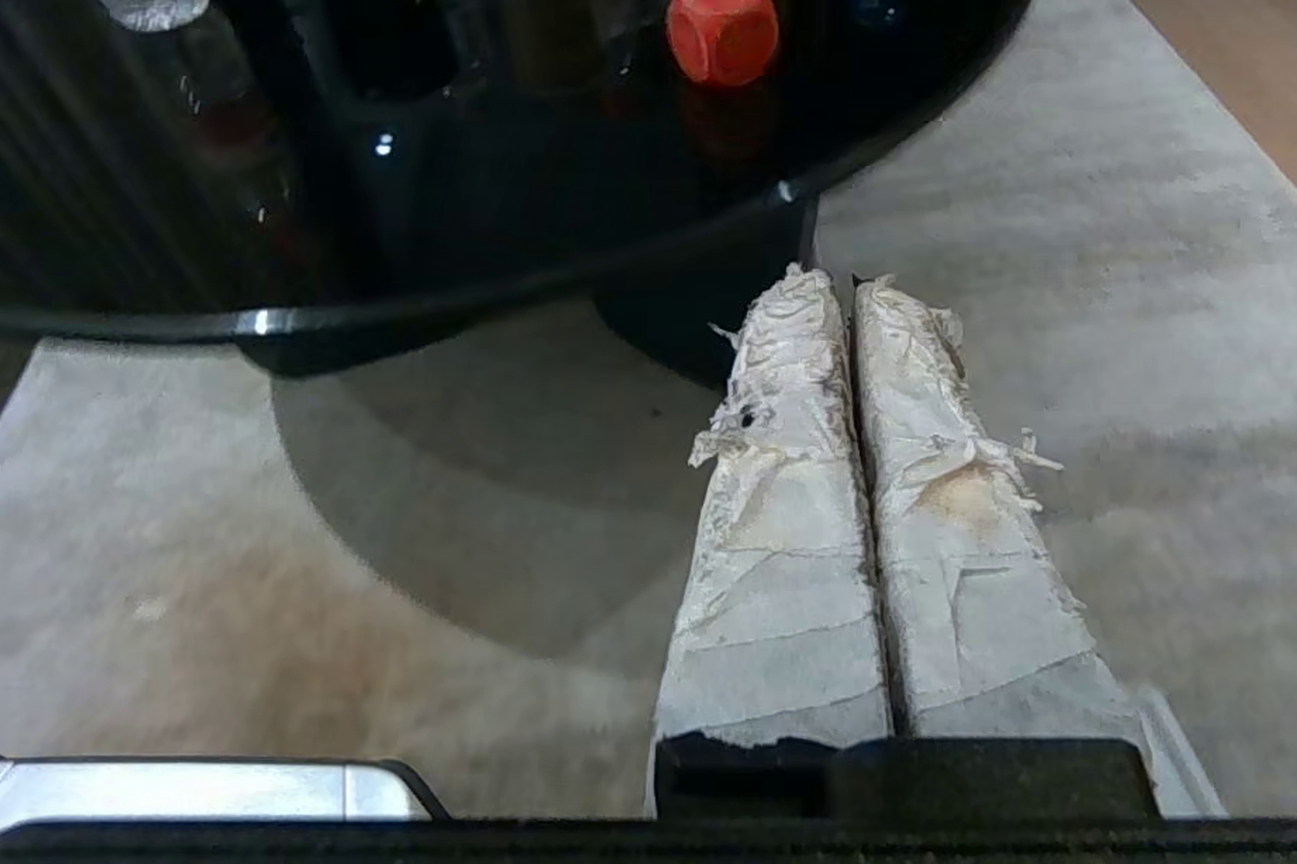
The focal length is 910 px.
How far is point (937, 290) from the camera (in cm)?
101.7
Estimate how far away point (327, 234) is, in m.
0.47
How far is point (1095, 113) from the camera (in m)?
1.23
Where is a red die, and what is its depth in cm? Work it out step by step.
Position in the image: (722, 7)
Opposite edges: (667, 26), (778, 26)
Apparent size = 778 − 667 = 111 px
Actual size ≈ 6.5 cm
Distance = focal length × actual size / apparent size = 910 × 6.5 / 111 = 53.3 cm
